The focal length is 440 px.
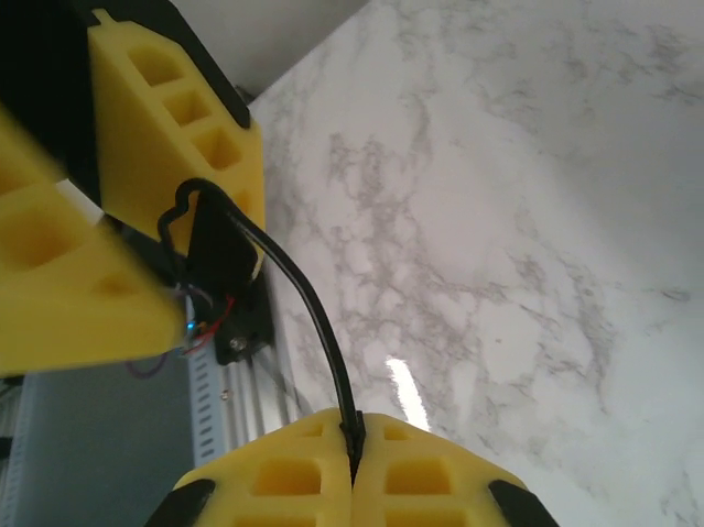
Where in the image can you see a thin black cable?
(309, 296)

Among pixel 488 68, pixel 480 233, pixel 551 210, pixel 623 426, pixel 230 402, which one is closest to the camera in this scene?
pixel 623 426

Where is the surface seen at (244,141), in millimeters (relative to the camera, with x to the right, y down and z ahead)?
(-29, -33, 117)

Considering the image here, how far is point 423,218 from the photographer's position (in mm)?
361

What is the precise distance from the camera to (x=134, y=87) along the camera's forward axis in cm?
10.8

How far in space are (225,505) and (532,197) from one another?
12.06 inches

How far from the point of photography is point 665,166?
27.2cm

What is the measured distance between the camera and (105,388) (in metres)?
0.480

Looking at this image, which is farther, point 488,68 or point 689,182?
point 488,68

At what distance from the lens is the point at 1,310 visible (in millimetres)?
71

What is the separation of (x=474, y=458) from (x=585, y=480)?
216 mm

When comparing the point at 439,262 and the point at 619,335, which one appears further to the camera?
the point at 439,262

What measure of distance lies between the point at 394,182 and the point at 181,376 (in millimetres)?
302

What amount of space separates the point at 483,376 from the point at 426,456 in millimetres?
233

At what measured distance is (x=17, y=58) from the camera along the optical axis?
0.102 m

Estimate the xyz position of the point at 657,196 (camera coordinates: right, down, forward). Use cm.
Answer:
(19.0, -4.2, 26.8)

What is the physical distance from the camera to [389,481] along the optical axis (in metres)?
0.070

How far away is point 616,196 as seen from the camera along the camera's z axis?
28.2 cm
